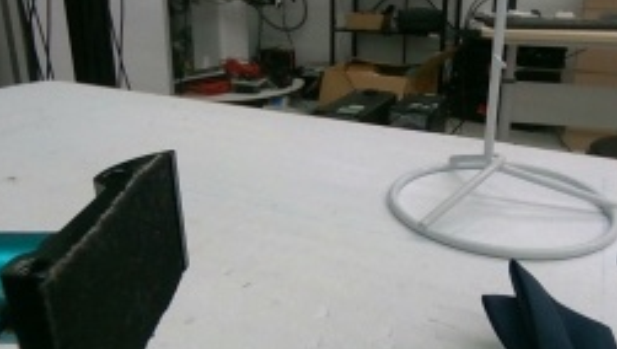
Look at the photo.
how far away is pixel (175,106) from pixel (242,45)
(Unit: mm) approximately 2963 mm
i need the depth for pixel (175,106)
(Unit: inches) approximately 22.7 in
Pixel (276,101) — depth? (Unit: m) approximately 3.125 m
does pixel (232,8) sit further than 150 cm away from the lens yes
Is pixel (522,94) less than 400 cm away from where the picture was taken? yes
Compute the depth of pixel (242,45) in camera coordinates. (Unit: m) approximately 3.429 m
